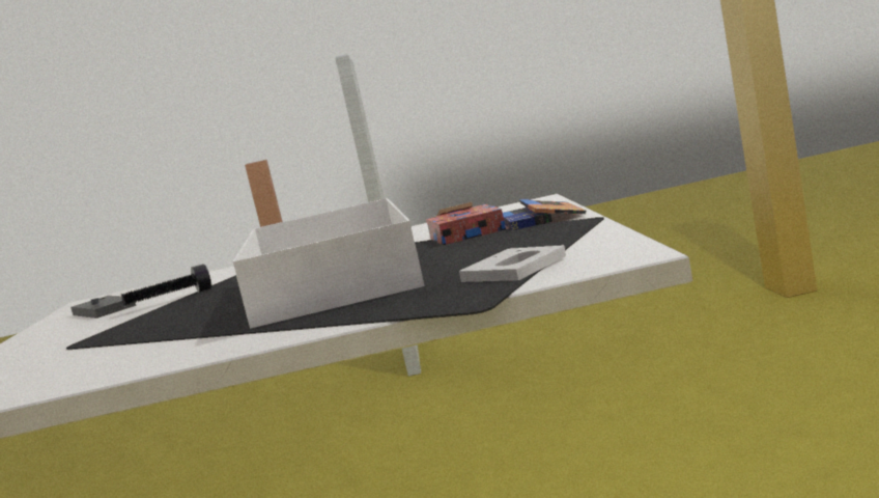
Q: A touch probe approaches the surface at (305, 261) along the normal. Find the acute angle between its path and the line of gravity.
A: approx. 90°
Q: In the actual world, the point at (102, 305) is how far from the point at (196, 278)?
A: approx. 5.7 in
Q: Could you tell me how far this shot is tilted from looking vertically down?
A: approx. 81°
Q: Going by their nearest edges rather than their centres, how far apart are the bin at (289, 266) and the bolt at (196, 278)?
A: approx. 3.1 in
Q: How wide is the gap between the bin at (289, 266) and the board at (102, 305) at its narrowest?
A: approx. 8.0 in
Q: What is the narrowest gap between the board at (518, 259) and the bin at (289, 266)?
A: approx. 1.8 in
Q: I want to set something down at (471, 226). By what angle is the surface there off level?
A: approx. 90°
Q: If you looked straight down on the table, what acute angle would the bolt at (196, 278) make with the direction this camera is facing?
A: approx. 65°
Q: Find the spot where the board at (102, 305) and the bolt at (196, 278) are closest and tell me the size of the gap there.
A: approx. 1.5 in
